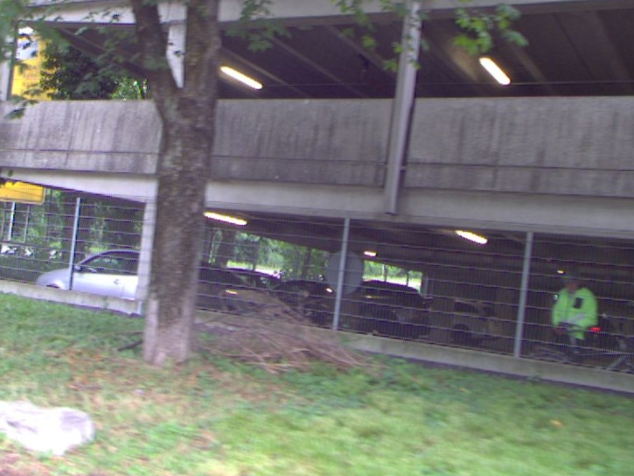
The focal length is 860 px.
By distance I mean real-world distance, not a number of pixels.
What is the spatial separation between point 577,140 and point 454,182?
156 cm

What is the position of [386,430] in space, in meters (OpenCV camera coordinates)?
(0.49, 1.33, 6.22)

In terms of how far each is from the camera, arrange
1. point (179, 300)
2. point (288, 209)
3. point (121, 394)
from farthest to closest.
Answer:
point (288, 209)
point (179, 300)
point (121, 394)

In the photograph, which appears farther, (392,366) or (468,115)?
(468,115)

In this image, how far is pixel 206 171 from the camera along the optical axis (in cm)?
807

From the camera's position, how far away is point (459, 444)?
614cm

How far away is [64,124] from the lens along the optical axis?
14752 millimetres

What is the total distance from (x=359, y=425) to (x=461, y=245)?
530 inches

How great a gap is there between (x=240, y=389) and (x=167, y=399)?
0.72 m

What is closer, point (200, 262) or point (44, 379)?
point (44, 379)

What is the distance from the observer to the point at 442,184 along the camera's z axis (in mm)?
11615

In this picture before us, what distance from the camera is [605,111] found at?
431 inches

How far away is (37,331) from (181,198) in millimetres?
3098

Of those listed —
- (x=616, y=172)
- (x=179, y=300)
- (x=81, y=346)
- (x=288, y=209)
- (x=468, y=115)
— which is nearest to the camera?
(x=179, y=300)

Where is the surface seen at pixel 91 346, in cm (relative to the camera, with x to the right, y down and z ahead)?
(-231, 107, 860)

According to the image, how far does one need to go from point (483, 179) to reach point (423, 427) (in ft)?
18.0

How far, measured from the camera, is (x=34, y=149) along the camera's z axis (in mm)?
14978

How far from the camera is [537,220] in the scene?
11251mm

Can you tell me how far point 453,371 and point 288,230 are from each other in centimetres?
1074

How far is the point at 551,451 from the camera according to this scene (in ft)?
20.4

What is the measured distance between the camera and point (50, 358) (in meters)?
8.14

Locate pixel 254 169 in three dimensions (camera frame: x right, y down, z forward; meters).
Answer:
(-0.95, -0.98, 12.89)
